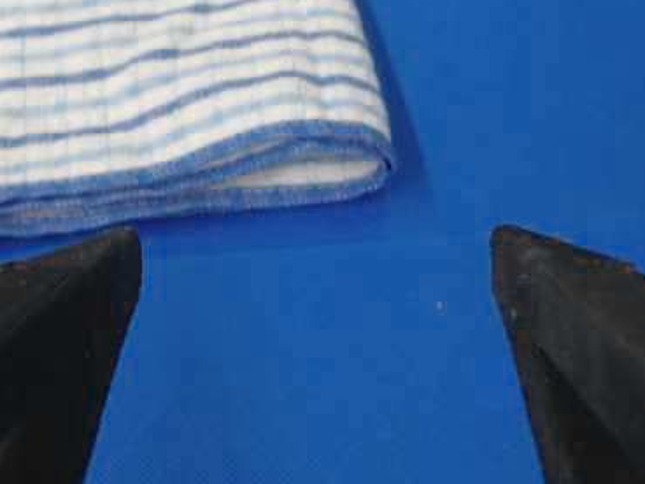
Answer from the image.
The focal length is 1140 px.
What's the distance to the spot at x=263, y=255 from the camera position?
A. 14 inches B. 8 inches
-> A. 14 inches
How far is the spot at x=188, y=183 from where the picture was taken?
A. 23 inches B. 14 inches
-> B. 14 inches
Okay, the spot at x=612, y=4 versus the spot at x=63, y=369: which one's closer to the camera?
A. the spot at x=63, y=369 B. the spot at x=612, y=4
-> A. the spot at x=63, y=369
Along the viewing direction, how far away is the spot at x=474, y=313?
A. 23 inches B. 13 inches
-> B. 13 inches
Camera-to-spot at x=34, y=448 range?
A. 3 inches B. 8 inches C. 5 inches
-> C. 5 inches
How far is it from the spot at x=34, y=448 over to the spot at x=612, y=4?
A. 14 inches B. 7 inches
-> A. 14 inches
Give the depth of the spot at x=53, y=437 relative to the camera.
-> 5 inches
